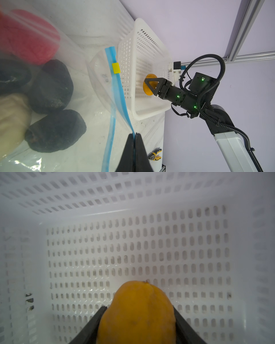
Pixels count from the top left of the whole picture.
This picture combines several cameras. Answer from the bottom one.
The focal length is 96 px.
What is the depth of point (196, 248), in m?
0.121
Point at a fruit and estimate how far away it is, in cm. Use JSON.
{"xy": [137, 313], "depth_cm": 6.3}
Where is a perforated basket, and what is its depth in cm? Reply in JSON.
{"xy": [134, 246], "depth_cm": 13.3}
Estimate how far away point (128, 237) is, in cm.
13.4
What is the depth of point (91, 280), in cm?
14.2
